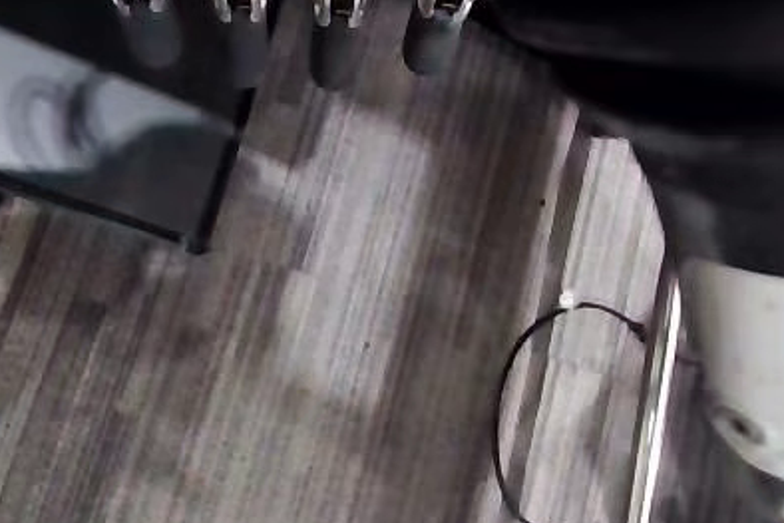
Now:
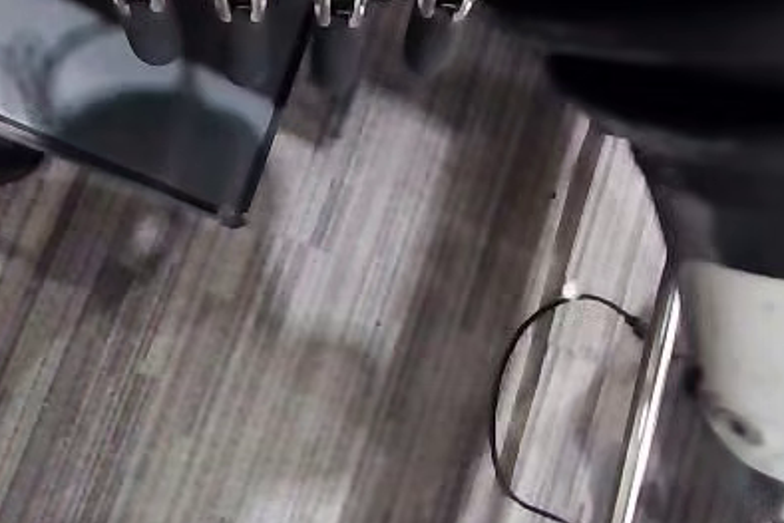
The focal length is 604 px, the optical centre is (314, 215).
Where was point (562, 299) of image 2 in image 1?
[560, 309]
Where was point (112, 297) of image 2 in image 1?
[84, 333]
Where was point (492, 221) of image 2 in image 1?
[480, 233]
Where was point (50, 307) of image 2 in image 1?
[20, 347]
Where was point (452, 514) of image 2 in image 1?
out of view
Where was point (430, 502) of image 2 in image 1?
out of view
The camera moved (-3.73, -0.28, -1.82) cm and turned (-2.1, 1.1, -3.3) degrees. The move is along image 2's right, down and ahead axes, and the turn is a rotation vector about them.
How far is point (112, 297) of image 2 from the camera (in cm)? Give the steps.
Match in image 1: (84, 333)
Lens distortion: small
Corrected for the turn = (84, 333) rotated by (2.1, -1.1, 3.3) degrees = (66, 297)
Disparity in x = 66 − 112 = -46 px
Pixels from centre = 66 − 314 = -248 px
Depth = (focal length × move right − pixels from centre × move ahead) / disparity = (604 × (-3.73) − (-248) × (-1.82)) / (-46) = (-2252.92 − 451.36) / (-46) = -2704.28 / (-46) = 58.8 cm
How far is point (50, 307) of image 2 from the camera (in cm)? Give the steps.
Match in image 1: (20, 347)
Lens distortion: small
Corrected for the turn = (20, 347) rotated by (2.1, -1.1, 3.3) degrees = (1, 308)
Disparity in x = 1 − 50 = -49 px
Pixels from centre = 1 − 314 = -313 px
Depth = (focal length × move right − pixels from centre × move ahead) / disparity = (604 × (-3.73) − (-313) × (-1.82)) / (-49) = (-2252.92 − 569.66) / (-49) = -2822.58 / (-49) = 57.6 cm
